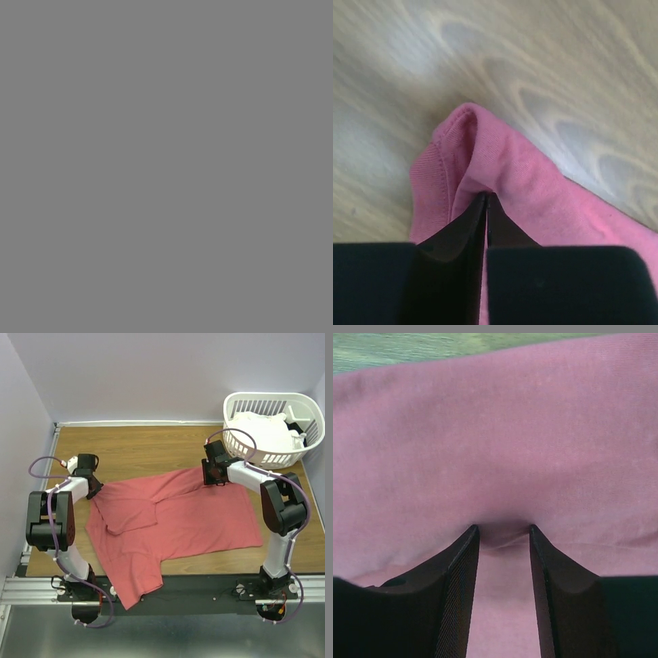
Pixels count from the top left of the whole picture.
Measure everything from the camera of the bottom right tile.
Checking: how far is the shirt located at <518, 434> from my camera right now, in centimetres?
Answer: Its depth is about 14.4 cm.
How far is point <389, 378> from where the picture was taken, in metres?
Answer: Somewhere near 0.142 m.
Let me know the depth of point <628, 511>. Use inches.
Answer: It's 5.9 in away.
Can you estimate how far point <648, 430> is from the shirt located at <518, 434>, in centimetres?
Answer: That's roughly 7.2 cm.
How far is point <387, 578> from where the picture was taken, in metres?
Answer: 0.178 m from the camera.
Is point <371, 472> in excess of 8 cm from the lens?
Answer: yes
